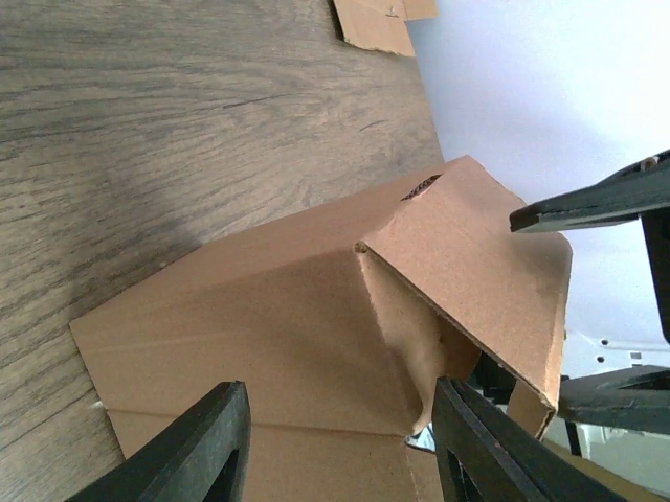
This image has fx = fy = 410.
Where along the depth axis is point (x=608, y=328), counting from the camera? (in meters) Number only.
0.700
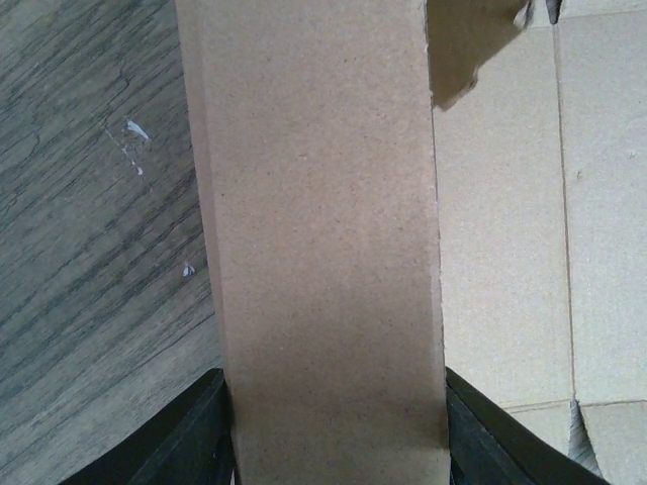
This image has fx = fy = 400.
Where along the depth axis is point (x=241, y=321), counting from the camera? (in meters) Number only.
0.079
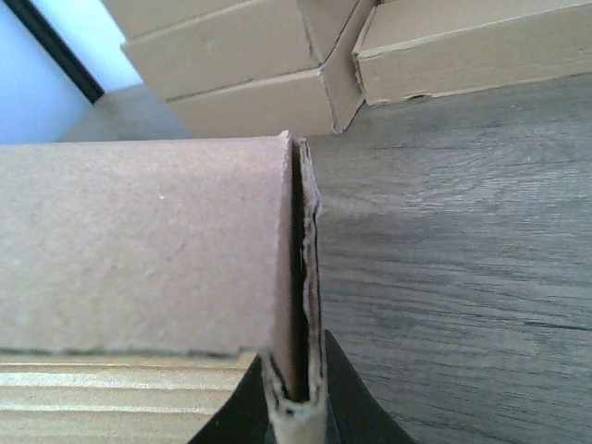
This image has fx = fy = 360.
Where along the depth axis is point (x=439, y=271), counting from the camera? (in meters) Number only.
0.207
